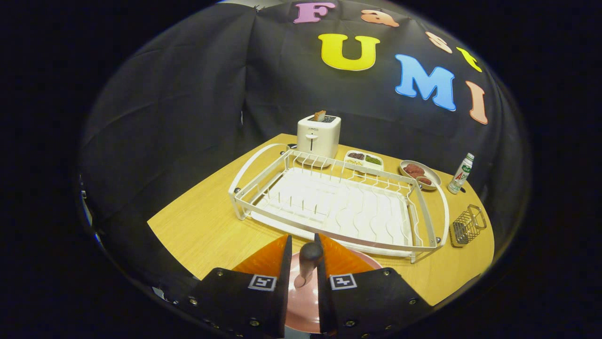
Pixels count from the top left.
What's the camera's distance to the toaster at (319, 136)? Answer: 44.1 cm
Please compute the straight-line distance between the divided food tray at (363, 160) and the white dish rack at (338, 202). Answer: 29.1 cm
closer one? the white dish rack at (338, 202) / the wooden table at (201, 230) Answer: The wooden table
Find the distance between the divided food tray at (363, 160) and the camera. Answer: 56.8 cm
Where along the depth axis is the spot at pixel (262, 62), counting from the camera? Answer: 65.5 cm
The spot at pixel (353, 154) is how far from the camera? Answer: 62.6 cm
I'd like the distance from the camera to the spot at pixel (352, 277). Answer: 6.5 cm
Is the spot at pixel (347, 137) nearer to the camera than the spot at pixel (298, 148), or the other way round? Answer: The spot at pixel (298, 148)
